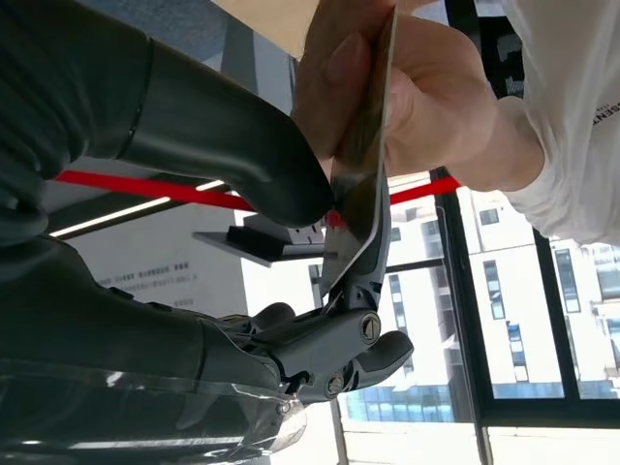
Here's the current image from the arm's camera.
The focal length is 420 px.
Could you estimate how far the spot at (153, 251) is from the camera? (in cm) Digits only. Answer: 362.7
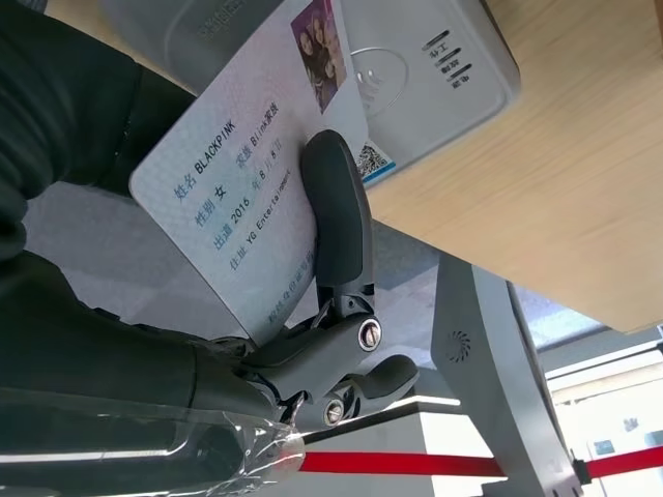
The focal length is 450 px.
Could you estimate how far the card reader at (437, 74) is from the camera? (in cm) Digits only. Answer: 14.3
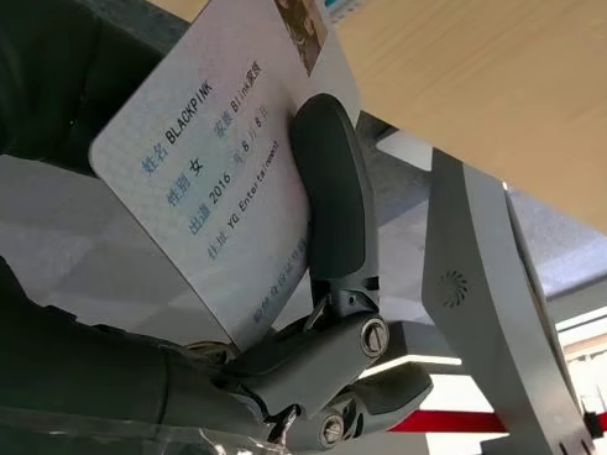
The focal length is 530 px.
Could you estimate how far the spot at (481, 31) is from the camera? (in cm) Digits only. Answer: 23.9
